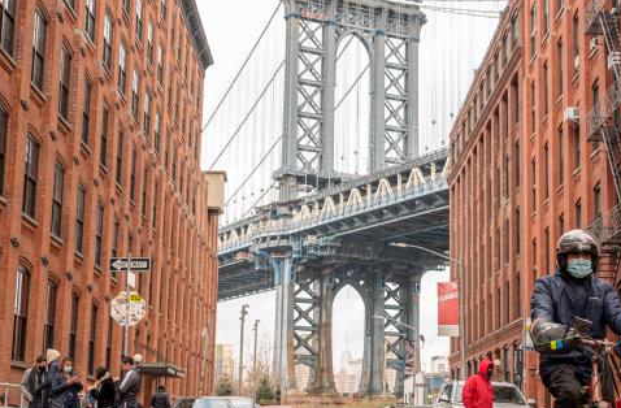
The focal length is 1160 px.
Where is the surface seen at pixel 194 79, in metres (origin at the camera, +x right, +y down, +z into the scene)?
(-6.64, -7.09, 66.88)

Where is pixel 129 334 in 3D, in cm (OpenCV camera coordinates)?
(-653, 471, 4204)

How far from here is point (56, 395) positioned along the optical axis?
2009 cm

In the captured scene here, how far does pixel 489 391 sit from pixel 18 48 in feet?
48.2

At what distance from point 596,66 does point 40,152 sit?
17.2 m

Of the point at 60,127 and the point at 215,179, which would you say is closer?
the point at 60,127

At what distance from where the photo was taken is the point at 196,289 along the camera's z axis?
69.7 meters

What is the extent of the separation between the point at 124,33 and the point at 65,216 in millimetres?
11471

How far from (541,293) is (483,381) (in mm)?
12101

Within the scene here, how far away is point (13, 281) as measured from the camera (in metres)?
27.1

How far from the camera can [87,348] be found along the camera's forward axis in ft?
116

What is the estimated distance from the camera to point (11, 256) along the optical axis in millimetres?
26854

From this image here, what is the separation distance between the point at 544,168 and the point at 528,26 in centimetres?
718

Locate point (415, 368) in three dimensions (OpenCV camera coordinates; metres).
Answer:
(6.87, 10.79, 76.00)

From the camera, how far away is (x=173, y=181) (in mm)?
57122

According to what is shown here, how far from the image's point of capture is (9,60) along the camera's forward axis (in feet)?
88.2

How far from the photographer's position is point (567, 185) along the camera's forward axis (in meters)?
39.8

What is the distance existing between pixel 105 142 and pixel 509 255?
2078cm

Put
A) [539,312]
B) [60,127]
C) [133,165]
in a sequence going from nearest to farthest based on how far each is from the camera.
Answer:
[539,312] < [60,127] < [133,165]

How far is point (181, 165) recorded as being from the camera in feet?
198

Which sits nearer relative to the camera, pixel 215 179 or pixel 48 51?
pixel 48 51

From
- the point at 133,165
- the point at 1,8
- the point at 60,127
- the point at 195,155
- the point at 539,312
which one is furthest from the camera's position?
the point at 195,155
